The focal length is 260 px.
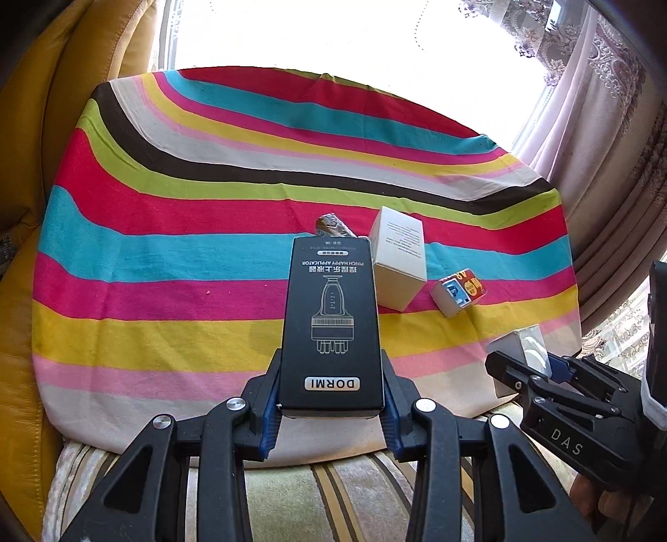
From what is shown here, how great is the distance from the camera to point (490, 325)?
27.4 cm

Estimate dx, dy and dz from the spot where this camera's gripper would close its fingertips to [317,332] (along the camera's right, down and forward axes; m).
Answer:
(-0.004, -0.018, -0.033)

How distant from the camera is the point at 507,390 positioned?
0.135 meters

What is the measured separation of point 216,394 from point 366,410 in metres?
0.130

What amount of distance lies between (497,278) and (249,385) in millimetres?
391

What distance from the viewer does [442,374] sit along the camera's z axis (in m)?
0.219

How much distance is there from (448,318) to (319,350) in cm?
21.6

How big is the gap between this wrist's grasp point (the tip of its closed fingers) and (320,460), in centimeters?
9.0

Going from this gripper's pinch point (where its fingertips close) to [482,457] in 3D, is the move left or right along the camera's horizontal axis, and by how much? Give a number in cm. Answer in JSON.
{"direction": "right", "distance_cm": 5.1}

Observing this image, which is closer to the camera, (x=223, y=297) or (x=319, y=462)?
(x=319, y=462)

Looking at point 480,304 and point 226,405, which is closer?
point 226,405

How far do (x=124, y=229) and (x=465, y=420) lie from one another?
333 mm

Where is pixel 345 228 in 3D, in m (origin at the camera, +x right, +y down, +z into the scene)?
(0.017, -0.063, 0.266)

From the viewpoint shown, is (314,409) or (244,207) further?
(244,207)

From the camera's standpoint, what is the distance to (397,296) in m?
0.235

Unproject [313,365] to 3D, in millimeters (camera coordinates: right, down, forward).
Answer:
(-6, 28, 91)

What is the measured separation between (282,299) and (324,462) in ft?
0.467

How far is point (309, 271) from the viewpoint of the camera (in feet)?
0.374

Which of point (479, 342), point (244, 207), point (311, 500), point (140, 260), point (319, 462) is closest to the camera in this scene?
point (311, 500)

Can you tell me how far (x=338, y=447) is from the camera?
16.1cm

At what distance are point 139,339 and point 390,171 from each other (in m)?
0.489

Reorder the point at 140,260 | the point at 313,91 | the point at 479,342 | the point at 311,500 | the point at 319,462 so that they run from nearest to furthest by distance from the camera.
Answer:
the point at 311,500, the point at 319,462, the point at 140,260, the point at 479,342, the point at 313,91

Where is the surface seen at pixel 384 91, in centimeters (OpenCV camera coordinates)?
(13.1, -46.1, 46.2)

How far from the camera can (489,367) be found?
0.152 m

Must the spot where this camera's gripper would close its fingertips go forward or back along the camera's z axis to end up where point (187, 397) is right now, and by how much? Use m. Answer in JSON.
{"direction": "forward", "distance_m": 0.026}

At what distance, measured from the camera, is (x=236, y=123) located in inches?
15.27

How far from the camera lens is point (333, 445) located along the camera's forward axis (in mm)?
162
